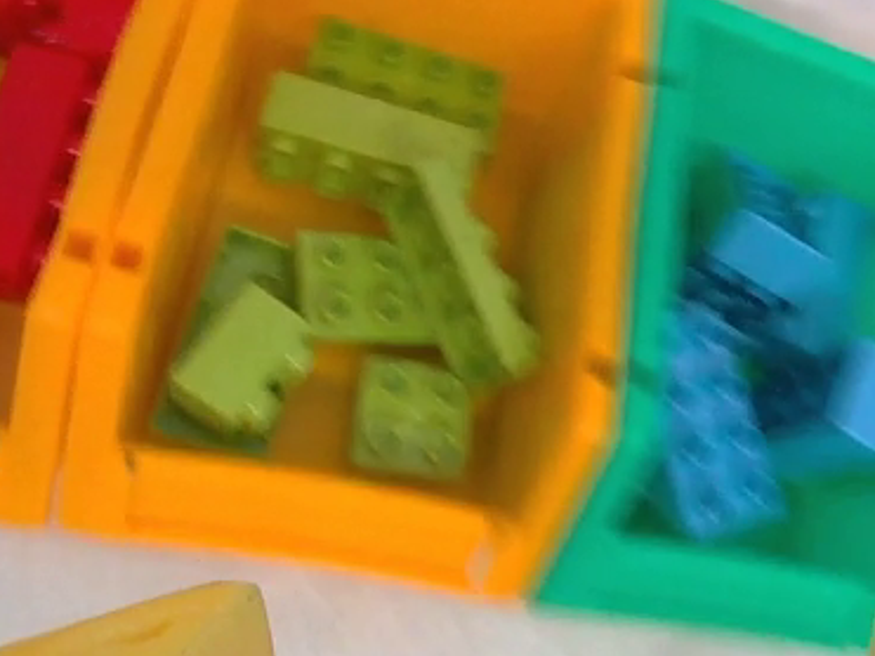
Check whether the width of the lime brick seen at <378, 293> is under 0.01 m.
No

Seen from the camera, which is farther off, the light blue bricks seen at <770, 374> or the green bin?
The light blue bricks

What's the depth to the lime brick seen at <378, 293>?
0.272 m

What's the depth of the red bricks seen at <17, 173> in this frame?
0.237 m

